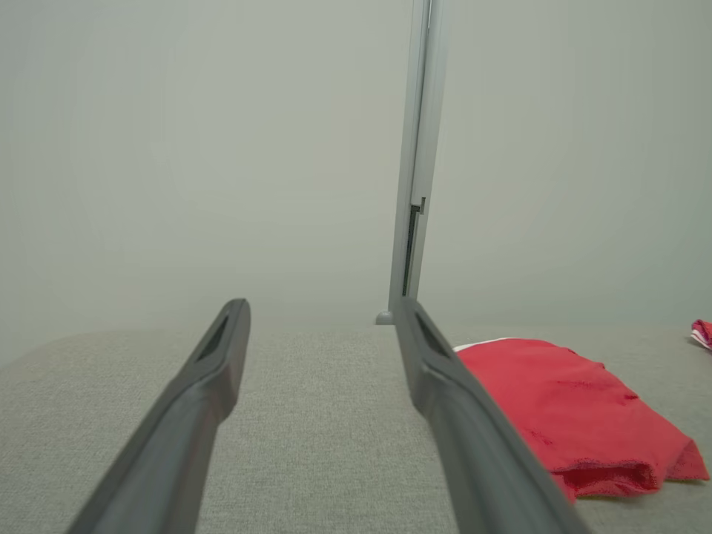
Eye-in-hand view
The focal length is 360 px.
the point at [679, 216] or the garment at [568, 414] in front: The garment at [568, 414]
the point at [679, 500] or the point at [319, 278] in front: The point at [679, 500]
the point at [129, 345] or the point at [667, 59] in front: The point at [129, 345]
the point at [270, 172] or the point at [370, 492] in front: The point at [370, 492]
